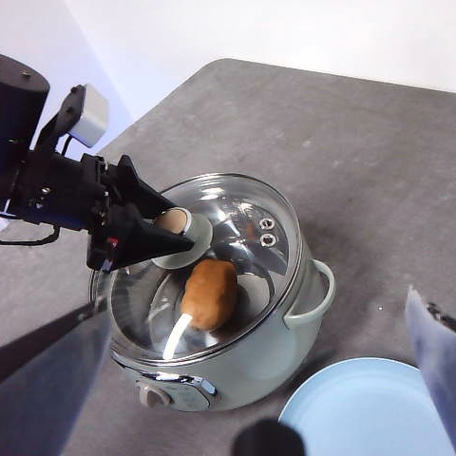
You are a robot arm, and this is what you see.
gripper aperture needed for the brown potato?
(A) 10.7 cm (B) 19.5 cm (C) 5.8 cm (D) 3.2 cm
(C) 5.8 cm
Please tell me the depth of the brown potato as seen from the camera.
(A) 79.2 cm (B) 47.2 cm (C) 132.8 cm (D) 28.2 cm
(B) 47.2 cm
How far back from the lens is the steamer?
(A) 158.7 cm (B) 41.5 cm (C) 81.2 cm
(B) 41.5 cm
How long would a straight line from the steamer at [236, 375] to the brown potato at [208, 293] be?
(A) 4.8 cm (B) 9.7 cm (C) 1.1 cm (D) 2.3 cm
(B) 9.7 cm
